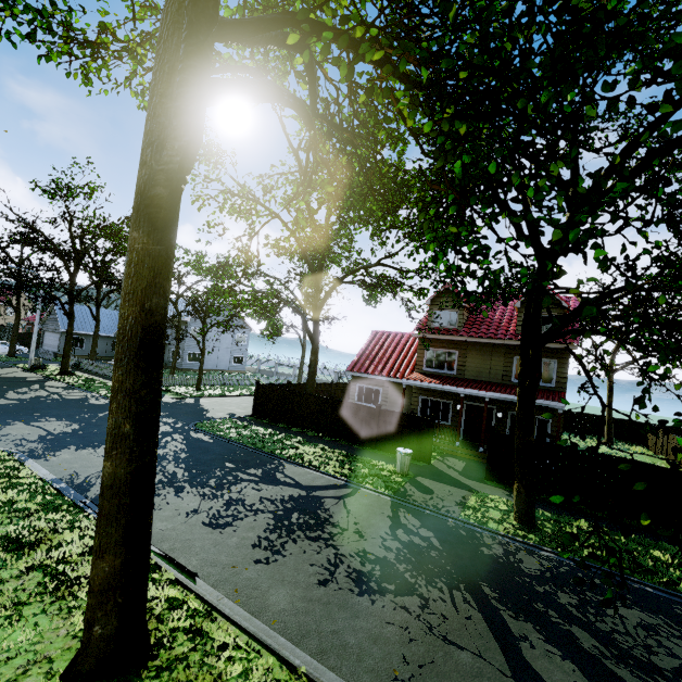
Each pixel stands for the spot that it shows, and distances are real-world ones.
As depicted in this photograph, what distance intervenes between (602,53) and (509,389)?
16.1m

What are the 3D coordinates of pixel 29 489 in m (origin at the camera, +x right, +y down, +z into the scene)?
(-8.22, 3.93, 9.22)

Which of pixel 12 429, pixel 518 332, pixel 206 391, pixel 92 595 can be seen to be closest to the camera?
pixel 92 595

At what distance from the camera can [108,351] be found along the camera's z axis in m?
45.8

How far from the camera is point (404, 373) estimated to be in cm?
2302

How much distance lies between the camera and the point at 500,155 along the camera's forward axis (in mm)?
4875

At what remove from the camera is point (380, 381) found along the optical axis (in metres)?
23.9

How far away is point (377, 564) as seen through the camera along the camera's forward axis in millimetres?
7872

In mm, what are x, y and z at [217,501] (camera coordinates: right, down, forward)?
(-3556, 4650, 10045)

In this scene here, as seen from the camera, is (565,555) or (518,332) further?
(518,332)

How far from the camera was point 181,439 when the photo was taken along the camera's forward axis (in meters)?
15.6

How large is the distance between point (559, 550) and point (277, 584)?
7.79 meters

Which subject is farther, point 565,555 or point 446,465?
point 446,465

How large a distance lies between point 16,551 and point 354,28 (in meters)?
10.4

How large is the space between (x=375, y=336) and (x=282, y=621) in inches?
880

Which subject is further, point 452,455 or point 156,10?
point 452,455

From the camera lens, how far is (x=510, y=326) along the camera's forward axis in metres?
19.7

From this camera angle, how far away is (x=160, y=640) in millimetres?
5200

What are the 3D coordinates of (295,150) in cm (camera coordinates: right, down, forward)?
(-217, -924, 1698)

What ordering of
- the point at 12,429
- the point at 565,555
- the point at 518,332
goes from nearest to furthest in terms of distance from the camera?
the point at 565,555
the point at 12,429
the point at 518,332

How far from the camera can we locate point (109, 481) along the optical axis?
15.5 ft

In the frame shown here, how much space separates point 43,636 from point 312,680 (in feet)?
12.8

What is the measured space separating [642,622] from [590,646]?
1.85 metres
